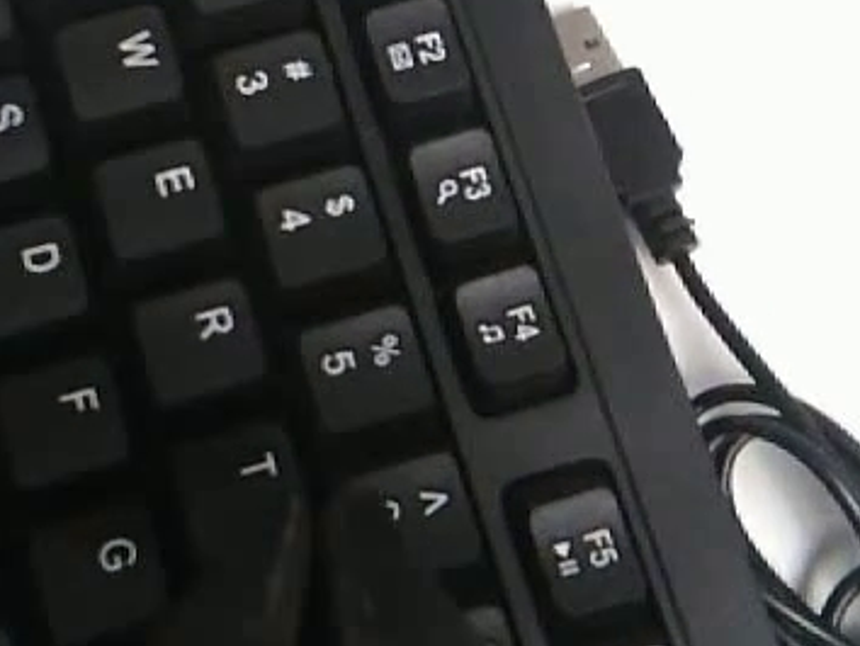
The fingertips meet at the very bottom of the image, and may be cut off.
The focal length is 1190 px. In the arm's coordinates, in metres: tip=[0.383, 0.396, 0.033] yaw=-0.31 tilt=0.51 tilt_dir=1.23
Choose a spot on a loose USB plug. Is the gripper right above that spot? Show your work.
Loose USB plug: at (618, 91)
Where the gripper would land: (304, 616)
Offset right in the image ≈ 0.045 m
Offset up in the image ≈ 0.073 m
Image right, in the arm's axes = (cos(yaw), sin(yaw)) = (cos(-0.31), sin(-0.31)) = (0.952, -0.305)
Image up, in the arm's axes = (-sin(yaw), cos(yaw)) = (0.305, 0.952)
Move = offset right × image right + offset up × image up = 0.045 × (0.952, -0.305) + 0.073 × (0.305, 0.952) = (0.065, 0.056) m
Target = tip + move = (0.383, 0.396) + (0.065, 0.056) = (0.448, 0.452) m
Length of the move = √(0.065² + 0.056²) = 0.086 m
Lined up (within 0.02 m)? 0.086 ≥ 0.02, so no
